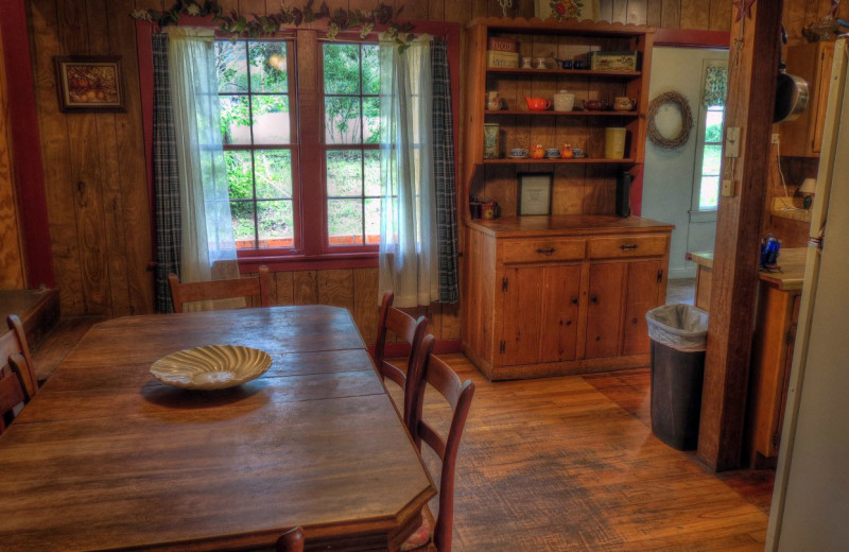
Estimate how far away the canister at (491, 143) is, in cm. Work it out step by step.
Edges: (491, 123), (492, 159)
Real size ≈ 22.5 cm
Size in the image = √((492 - 491)² + (159 - 123)²) = 36 px
Focal length ≈ 650 px
Distance = focal length × real size / size in the image = 650 × 22.5 / 36 = 406.2 cm
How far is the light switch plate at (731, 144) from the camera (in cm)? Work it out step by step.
Edges: (733, 127), (731, 158)
Real size ≈ 13.3 cm
Size in the image = √((733 - 731)² + (158 - 127)²) = 31 px
Distance = focal length × real size / size in the image = 650 × 13.3 / 31 = 278.9 cm
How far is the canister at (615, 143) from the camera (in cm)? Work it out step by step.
Edges: (615, 126), (615, 160)
Real size ≈ 22.0 cm
Size in the image = 160 - 126 = 34 px
Distance = focal length × real size / size in the image = 650 × 22.0 / 34 = 420.6 cm
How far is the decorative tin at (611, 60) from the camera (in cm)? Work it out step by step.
Edges: (590, 61), (639, 61)
Real size ≈ 30.6 cm
Size in the image = 639 - 590 = 49 px
Distance = focal length × real size / size in the image = 650 × 30.6 / 49 = 405.9 cm
